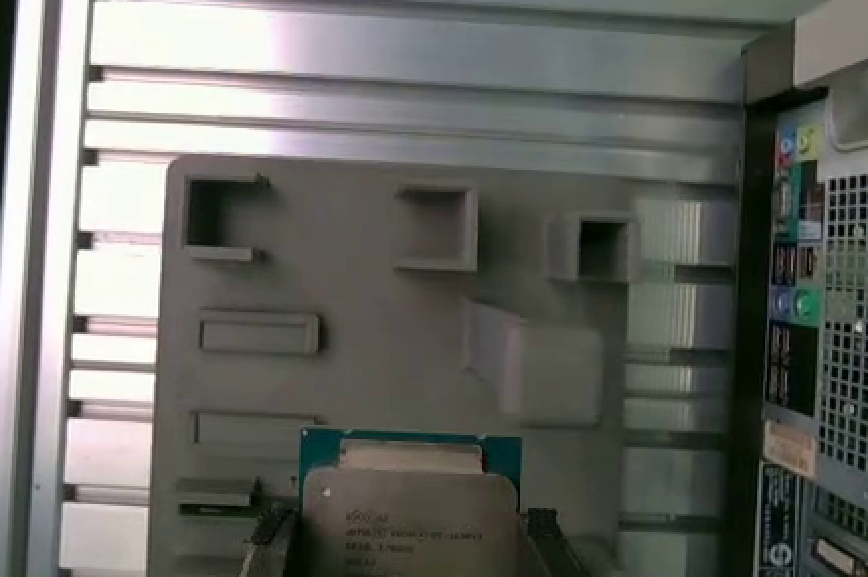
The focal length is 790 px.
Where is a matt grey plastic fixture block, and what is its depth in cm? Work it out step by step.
Location: (588, 244)
Edges: (544, 247), (637, 247)
Size in pixels = 637 - 544 = 93 px
True size ≈ 4.1 cm
Depth = focal length * true size / size in pixels = 790 * 4.1 / 93 = 34.8 cm
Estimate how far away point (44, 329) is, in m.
0.370
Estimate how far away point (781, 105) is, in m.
0.345
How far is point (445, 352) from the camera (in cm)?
36.5
